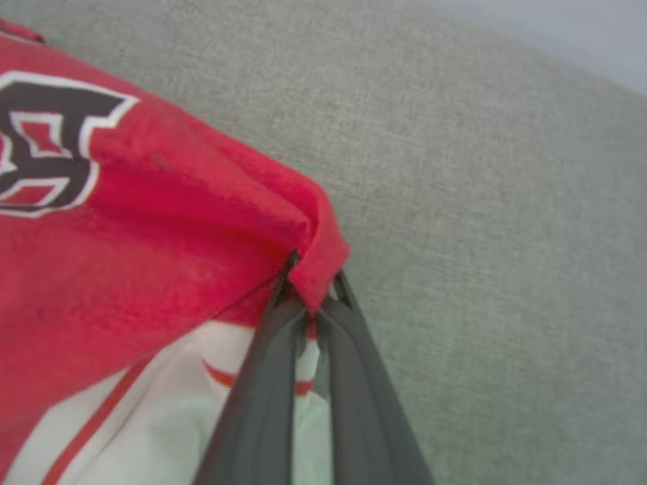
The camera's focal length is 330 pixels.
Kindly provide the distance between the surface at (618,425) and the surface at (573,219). 9.4 centimetres
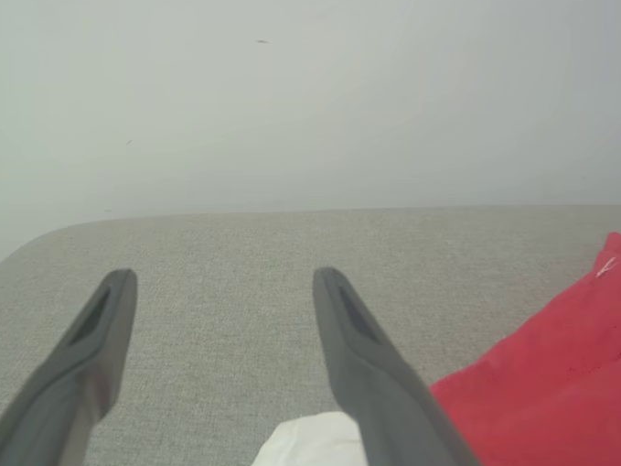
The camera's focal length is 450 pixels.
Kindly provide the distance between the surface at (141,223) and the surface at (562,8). 54.0 centimetres
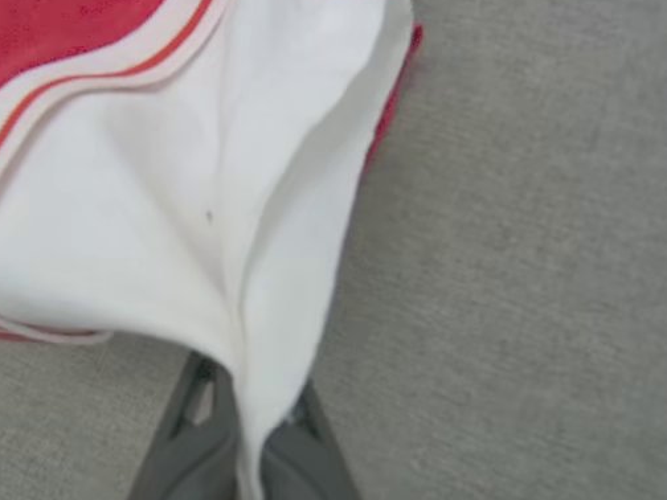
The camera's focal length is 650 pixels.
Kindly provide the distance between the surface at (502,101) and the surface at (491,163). 2.4 centimetres
